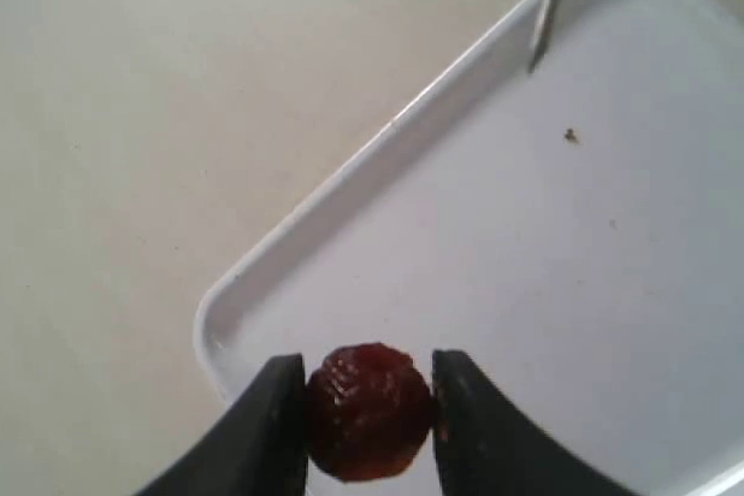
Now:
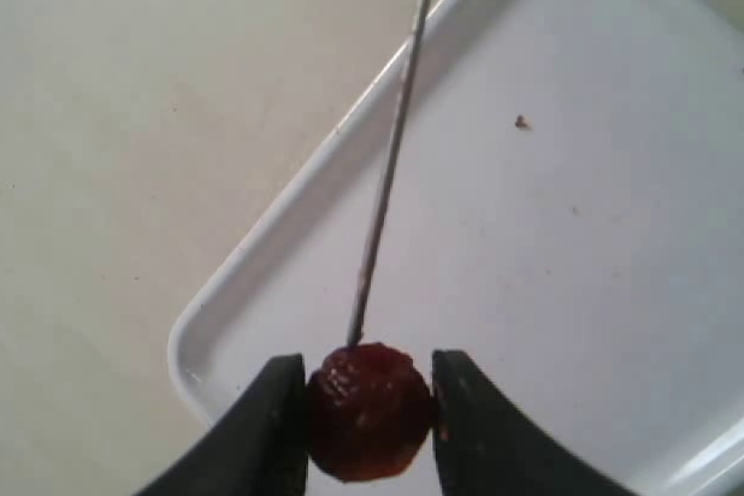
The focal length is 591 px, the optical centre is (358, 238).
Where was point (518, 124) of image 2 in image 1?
[567, 136]
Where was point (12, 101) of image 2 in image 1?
[92, 67]
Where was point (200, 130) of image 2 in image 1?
[262, 112]
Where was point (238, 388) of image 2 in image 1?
[258, 363]
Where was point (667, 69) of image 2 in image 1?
[719, 100]
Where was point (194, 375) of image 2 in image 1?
[220, 344]
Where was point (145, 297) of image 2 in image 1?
[183, 264]
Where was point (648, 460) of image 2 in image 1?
[658, 485]
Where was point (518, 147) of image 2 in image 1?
[565, 159]
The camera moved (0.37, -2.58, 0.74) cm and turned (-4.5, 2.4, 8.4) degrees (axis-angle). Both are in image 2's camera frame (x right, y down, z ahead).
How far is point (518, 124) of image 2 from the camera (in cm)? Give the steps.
In image 1: (567, 136)
Lens distortion: small
With the camera's turn undone = (567, 136) rotated by (4.5, -2.4, -8.4) degrees = (523, 61)
Shift in y = 61 - 124 = -63 px
Pixels from centre = 61 - 238 = -177 px
Depth = (focal length * move down - pixels from centre * move ahead) / shift = (591 * (-2.58) - (-177) * 0.74) / (-63) = (-1524.78 - (-130.98)) / (-63) = -1393.8 / (-63) = 22.1 cm
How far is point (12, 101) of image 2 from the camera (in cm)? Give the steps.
In image 1: (92, 67)
Lens distortion: small
With the camera's turn undone = (92, 67) rotated by (4.5, -2.4, -8.4) degrees = (28, 56)
Shift in y = 56 - 101 = -45 px
Pixels from centre = 56 - 238 = -182 px
Depth = (focal length * move down - pixels from centre * move ahead) / shift = (591 * (-2.58) - (-182) * 0.74) / (-45) = (-1524.78 - (-134.68)) / (-45) = -1390.1 / (-45) = 30.9 cm
